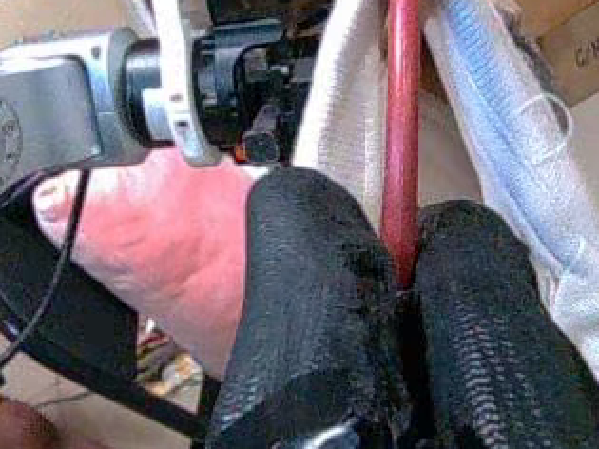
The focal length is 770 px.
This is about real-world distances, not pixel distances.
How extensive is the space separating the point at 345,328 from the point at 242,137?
282mm

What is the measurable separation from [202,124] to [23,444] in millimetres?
809

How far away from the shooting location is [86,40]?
35.3 cm

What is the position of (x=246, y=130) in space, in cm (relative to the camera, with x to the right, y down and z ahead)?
(-2.3, -4.2, 33.9)

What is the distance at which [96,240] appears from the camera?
754 millimetres

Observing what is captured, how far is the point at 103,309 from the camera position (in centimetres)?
81.1

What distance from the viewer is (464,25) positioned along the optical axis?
12.9cm

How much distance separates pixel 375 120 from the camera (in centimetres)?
10.3

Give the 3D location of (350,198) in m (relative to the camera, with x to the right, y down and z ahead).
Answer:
(0.006, -0.003, 0.096)

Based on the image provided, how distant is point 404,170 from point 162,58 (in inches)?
10.35

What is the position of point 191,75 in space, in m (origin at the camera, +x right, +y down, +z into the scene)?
(-0.048, -0.066, 0.338)

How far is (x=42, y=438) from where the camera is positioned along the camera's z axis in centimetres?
104.5

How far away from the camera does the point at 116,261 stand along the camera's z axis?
76.7cm

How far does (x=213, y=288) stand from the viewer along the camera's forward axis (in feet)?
2.702

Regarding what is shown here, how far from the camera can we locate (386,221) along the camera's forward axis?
0.096m
